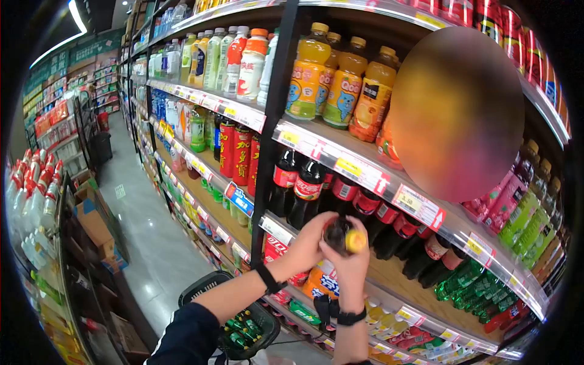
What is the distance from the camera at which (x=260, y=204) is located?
0.503 meters

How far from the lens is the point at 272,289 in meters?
0.302

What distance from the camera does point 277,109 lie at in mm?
350

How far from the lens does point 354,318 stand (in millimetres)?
263

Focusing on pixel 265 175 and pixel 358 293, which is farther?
pixel 265 175

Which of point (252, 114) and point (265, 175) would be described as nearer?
point (252, 114)

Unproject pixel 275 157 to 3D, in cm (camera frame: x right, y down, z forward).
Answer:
(-4.1, -6.5, 42.2)

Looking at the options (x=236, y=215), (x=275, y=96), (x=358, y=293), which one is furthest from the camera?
(x=236, y=215)

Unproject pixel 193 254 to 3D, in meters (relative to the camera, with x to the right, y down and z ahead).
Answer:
(-0.893, 0.608, 1.429)

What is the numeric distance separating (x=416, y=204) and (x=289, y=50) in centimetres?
34.5

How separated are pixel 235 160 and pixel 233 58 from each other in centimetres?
30.5

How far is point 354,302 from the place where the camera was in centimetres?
27.0

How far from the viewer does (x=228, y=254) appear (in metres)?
0.981

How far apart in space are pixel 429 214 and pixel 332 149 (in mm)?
205

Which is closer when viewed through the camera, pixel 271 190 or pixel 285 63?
pixel 285 63

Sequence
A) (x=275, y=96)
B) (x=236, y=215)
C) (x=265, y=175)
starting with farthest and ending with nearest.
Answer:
(x=236, y=215), (x=265, y=175), (x=275, y=96)

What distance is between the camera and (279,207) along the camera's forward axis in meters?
0.502

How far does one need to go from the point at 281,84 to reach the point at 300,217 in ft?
1.048

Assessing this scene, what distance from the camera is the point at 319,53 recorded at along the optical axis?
0.277m

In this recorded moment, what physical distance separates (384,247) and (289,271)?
28.4cm

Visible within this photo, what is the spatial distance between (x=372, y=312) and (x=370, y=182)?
48.2cm

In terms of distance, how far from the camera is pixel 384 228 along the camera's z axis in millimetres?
433

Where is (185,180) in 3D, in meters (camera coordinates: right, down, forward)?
(-0.679, -0.036, 1.040)
